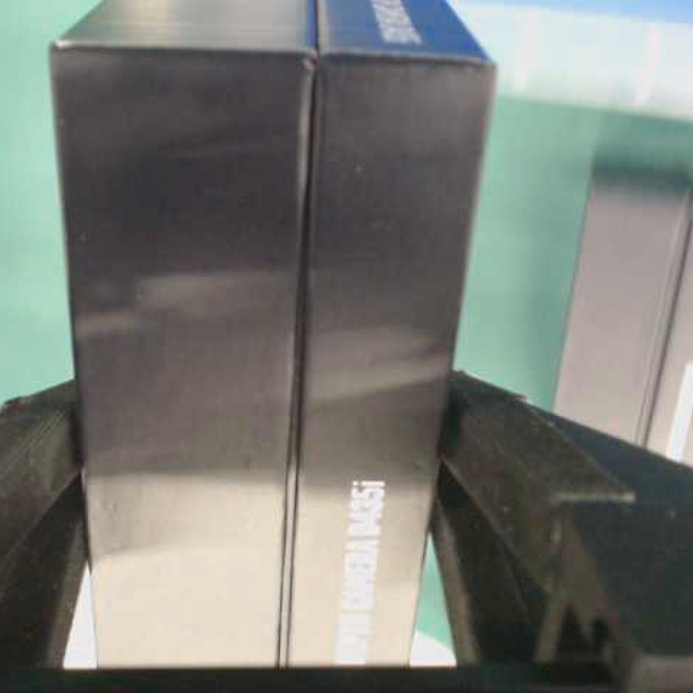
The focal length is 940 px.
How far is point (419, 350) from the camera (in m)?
0.12
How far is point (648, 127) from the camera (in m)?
0.38
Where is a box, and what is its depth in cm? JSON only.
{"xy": [273, 348], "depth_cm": 11.9}
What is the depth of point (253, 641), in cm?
14.5
